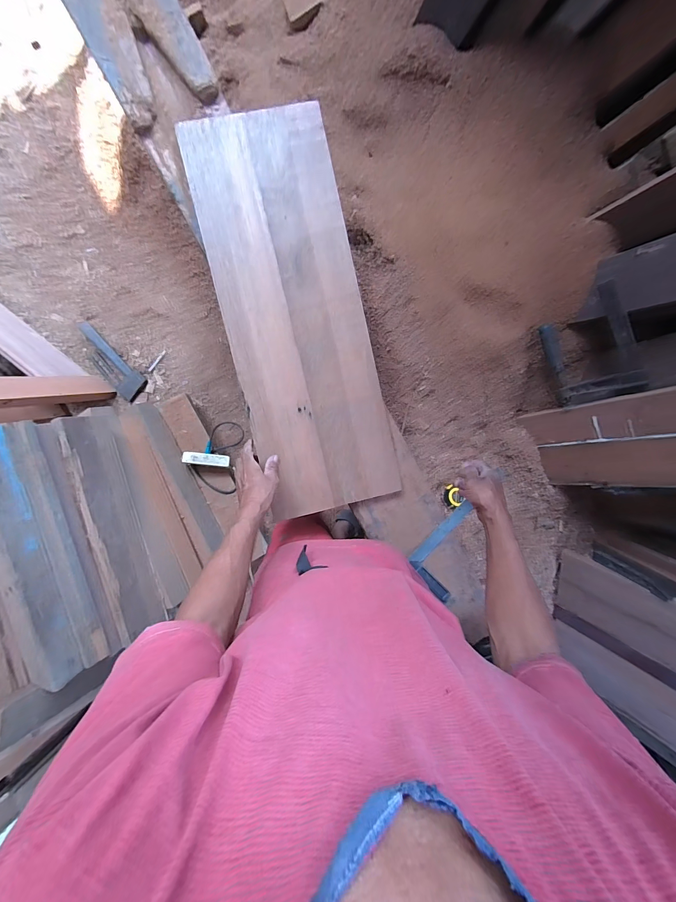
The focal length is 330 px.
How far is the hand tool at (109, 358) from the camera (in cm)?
129.9
